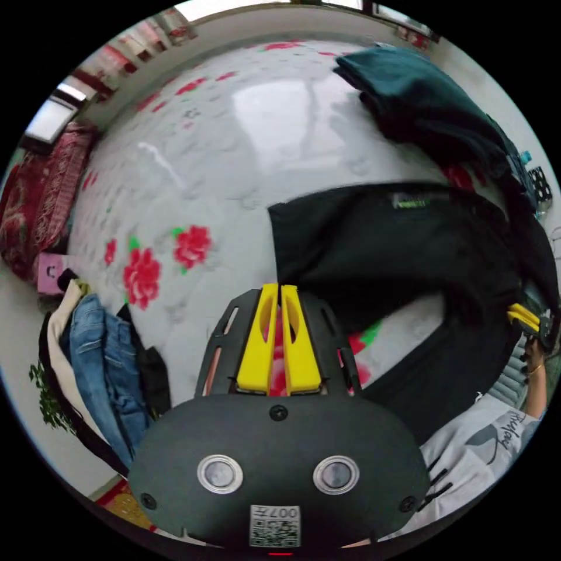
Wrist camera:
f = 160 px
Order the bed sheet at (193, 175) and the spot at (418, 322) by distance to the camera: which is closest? The spot at (418, 322) is closest.
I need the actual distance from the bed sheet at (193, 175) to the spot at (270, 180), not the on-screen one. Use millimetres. It comes to 152 mm.
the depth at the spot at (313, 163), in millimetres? Its depth is about 215 mm.
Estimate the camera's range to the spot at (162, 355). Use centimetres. About 24.1 cm from the camera.
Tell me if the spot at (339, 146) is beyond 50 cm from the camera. No
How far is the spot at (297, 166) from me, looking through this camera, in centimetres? Around 21.7 cm.
